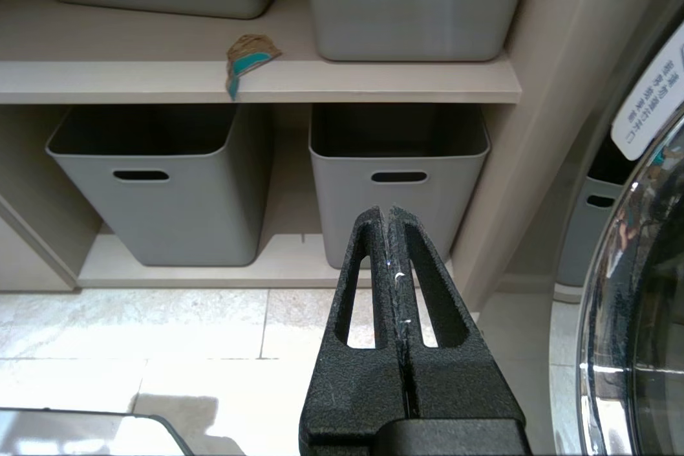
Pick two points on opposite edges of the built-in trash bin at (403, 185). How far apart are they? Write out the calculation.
True span ≈ 23.5 cm
Opposite edges: (315, 185), (474, 185)
Span in pixels = 474 − 315 = 159 px
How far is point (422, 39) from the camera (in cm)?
49.4
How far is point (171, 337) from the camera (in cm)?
77.2
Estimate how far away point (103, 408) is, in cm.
70.0
